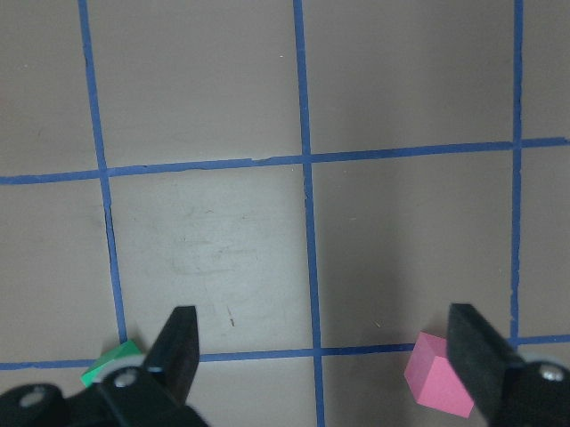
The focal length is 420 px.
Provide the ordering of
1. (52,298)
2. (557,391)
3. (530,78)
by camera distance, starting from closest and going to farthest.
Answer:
(557,391)
(530,78)
(52,298)

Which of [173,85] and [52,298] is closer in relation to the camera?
[173,85]

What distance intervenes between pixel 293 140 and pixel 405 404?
35.5 cm

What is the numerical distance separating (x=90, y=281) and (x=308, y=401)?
30.7 centimetres

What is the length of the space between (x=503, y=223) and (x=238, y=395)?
15.10 inches

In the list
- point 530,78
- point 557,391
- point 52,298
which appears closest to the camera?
point 557,391

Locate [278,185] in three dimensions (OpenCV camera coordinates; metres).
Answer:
(-0.016, -0.031, 0.484)

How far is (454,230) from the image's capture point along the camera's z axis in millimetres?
487

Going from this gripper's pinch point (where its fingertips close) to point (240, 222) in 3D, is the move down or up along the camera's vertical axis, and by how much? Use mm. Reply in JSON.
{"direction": "up", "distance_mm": 26}

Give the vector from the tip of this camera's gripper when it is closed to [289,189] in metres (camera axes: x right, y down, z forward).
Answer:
(-0.014, -0.064, 0.325)

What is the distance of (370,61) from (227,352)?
1.258 ft

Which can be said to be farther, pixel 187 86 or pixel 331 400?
pixel 331 400

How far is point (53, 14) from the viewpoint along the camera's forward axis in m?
0.461

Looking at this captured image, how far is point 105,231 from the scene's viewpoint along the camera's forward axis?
0.496 meters

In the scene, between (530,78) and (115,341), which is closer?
(530,78)

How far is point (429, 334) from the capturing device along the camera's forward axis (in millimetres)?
504

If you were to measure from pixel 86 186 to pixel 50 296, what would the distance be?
0.146 meters

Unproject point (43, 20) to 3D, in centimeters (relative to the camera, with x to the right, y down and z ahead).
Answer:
(-27.7, -21.4, 46.2)

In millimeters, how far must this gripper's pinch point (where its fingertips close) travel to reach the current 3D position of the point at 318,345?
374

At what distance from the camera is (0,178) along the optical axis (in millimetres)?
488

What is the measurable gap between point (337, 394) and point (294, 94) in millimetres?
368

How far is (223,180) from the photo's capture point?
1.588 feet

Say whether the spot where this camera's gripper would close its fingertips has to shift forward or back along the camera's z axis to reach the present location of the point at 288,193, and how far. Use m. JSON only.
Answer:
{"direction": "forward", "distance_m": 0.326}

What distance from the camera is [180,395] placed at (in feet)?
0.391

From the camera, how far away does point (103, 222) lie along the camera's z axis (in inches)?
19.45

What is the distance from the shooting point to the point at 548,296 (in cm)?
49.6

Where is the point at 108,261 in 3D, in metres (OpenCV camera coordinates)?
(-0.221, 0.059, 0.501)
